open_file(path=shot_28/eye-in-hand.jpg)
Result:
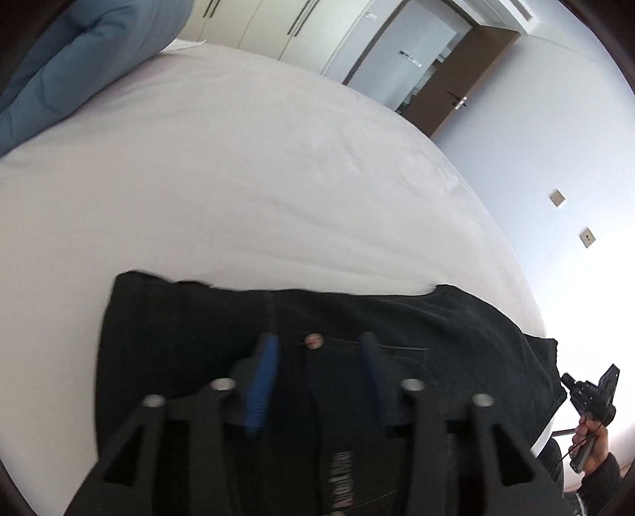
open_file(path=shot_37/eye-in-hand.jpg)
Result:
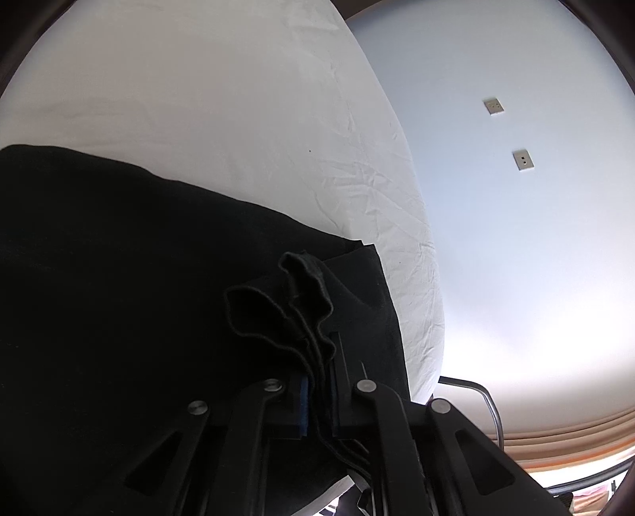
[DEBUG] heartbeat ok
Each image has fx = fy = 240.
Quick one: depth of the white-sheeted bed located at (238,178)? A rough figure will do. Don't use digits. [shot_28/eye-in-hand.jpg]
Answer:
twenty-four centimetres
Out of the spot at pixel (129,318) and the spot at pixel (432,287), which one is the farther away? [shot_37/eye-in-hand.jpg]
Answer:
the spot at pixel (432,287)
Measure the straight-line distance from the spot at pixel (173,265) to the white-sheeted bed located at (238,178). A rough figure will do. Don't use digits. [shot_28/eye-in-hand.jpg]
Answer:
thirteen centimetres
